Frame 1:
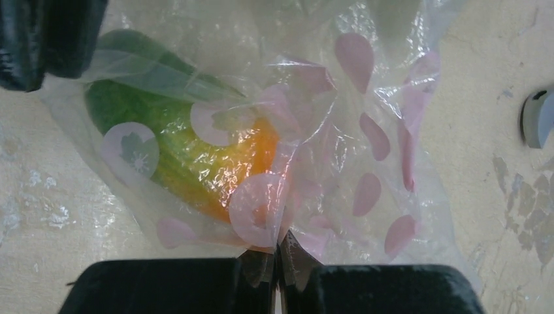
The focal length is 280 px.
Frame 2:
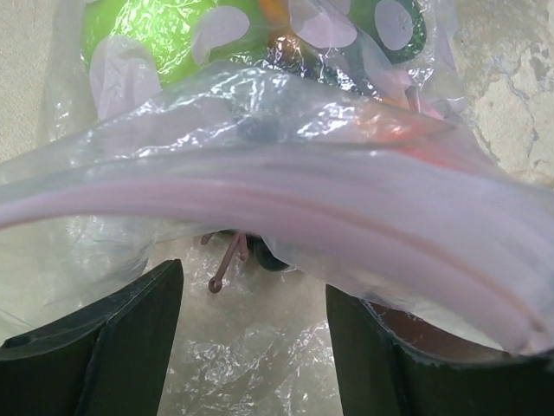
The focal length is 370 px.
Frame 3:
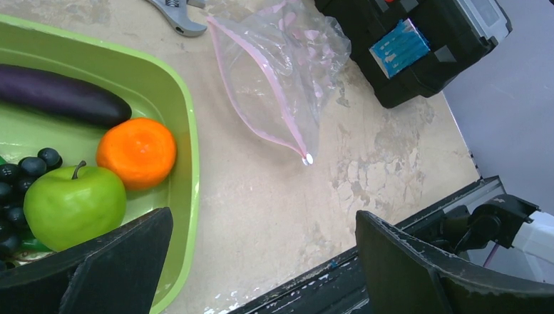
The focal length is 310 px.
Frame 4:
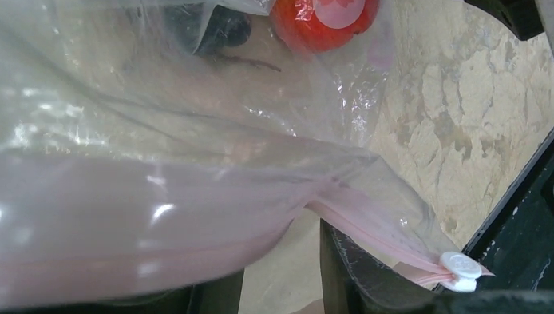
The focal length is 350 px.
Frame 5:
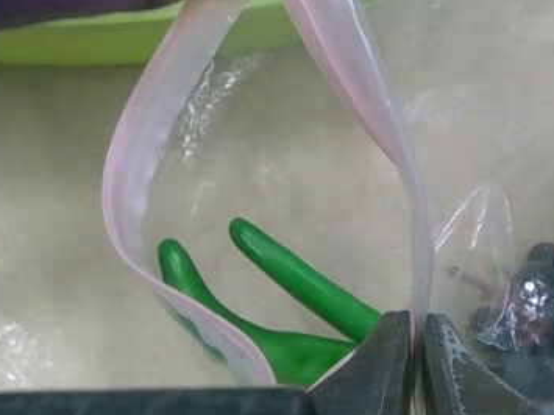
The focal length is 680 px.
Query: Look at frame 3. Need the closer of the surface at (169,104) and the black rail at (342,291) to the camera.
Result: The surface at (169,104).
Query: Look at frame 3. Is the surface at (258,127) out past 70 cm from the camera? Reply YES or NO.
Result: NO.
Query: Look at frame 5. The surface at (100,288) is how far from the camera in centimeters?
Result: 31.2 cm.
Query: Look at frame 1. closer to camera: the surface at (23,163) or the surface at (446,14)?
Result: The surface at (23,163).
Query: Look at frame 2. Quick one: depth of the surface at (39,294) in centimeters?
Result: 16.0 cm.
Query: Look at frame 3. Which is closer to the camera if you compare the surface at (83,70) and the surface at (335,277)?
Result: The surface at (83,70).
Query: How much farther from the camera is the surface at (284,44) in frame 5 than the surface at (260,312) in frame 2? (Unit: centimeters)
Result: 15.1 cm.
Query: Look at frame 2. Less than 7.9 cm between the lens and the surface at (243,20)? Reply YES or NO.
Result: NO.
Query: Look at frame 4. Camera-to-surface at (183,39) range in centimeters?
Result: 18.2 cm.
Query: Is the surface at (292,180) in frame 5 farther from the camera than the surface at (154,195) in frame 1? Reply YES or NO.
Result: YES.
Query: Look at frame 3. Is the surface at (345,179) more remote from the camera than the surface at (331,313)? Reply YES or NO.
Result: YES.
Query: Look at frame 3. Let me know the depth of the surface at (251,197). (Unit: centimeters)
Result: 43.5 cm.
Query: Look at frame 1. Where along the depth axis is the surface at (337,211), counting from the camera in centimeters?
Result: 20.0 cm.
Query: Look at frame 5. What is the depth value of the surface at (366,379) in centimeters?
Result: 9.8 cm.
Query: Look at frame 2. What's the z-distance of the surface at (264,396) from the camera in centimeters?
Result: 16.5 cm.
